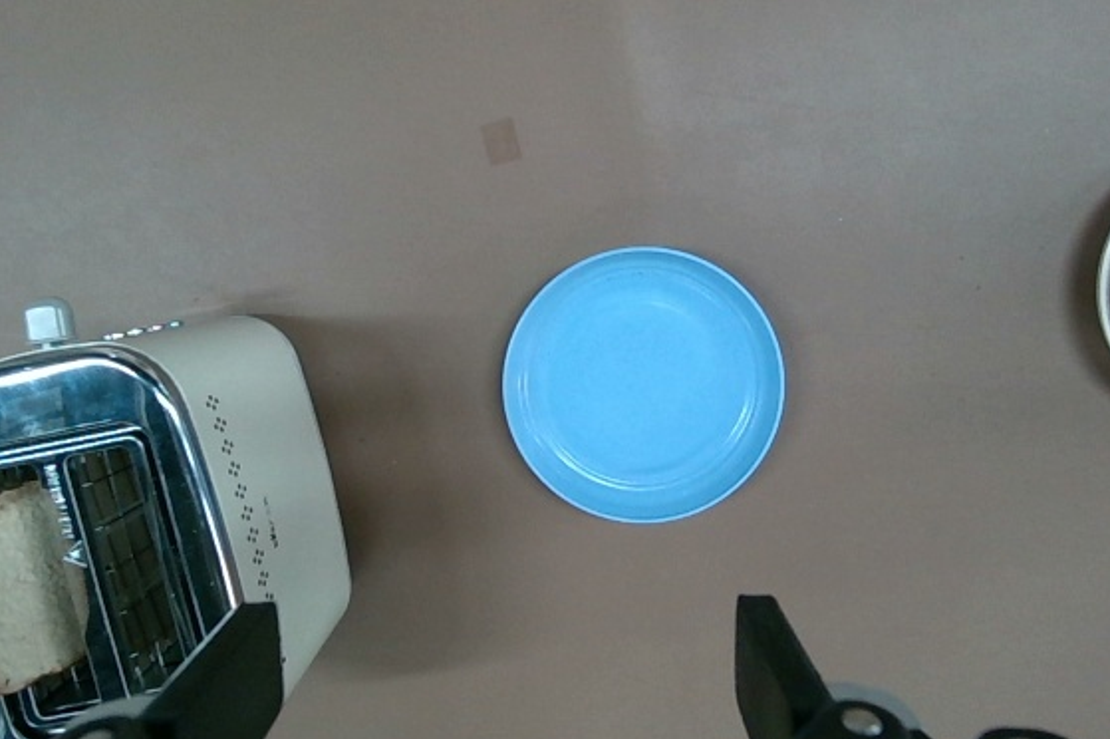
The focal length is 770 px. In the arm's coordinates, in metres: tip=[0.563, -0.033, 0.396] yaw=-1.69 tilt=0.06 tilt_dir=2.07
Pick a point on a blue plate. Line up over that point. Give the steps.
Blue plate: at (642, 366)
Spot straight below the gripper: (573, 344)
Offset right in the picture ≈ 0.049 m
Offset up in the picture ≈ -0.017 m
Picture right, in the arm's axes = (cos(yaw), sin(yaw)) = (cos(-1.69), sin(-1.69)) = (-0.119, -0.993)
Picture up, in the arm's axes = (-sin(yaw), cos(yaw)) = (0.993, -0.119)
Move = offset right × picture right + offset up × picture up = 0.049 × (-0.119, -0.993) + (-0.017) × (0.993, -0.119) = (-0.023, -0.047) m
New position = tip + move = (0.563, -0.033) + (-0.023, -0.047) = (0.540, -0.080) m
Length of the move = √((-0.023)² + (-0.047)²) = 0.052 m
Lined up before the move (within 0.02 m)? 0.052 ≥ 0.02, so no
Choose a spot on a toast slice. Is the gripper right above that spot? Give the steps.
Toast slice: at (2, 598)
Spot straight below the gripper: (573, 344)
Offset right in the picture ≈ -0.285 m
Offset up in the picture ≈ -0.098 m
Picture right, in the arm's axes = (cos(yaw), sin(yaw)) = (cos(-1.69), sin(-1.69)) = (-0.119, -0.993)
Picture up, in the arm's axes = (-sin(yaw), cos(yaw)) = (0.993, -0.119)
Move = offset right × picture right + offset up × picture up = -0.285 × (-0.119, -0.993) + (-0.098) × (0.993, -0.119) = (-0.063, 0.295) m
New position = tip + move = (0.563, -0.033) + (-0.063, 0.295) = (0.500, 0.262) m
Length of the move = √((-0.063)² + 0.295²) = 0.302 m
Lined up (within 0.02 m)? 0.302 ≥ 0.02, so no
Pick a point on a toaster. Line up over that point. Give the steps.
Toaster: at (169, 436)
Spot straight below the gripper: (573, 344)
Offset right in the picture ≈ -0.203 m
Offset up in the picture ≈ -0.019 m
Picture right, in the arm's axes = (cos(yaw), sin(yaw)) = (cos(-1.69), sin(-1.69)) = (-0.119, -0.993)
Picture up, in the arm's axes = (-sin(yaw), cos(yaw)) = (0.993, -0.119)
Move = offset right × picture right + offset up × picture up = -0.203 × (-0.119, -0.993) + (-0.019) × (0.993, -0.119) = (0.005, 0.204) m
New position = tip + move = (0.563, -0.033) + (0.005, 0.204) = (0.568, 0.171) m
Length of the move = √(0.005² + 0.204²) = 0.204 m
Lined up before the move (within 0.02 m)? 0.204 ≥ 0.02, so no
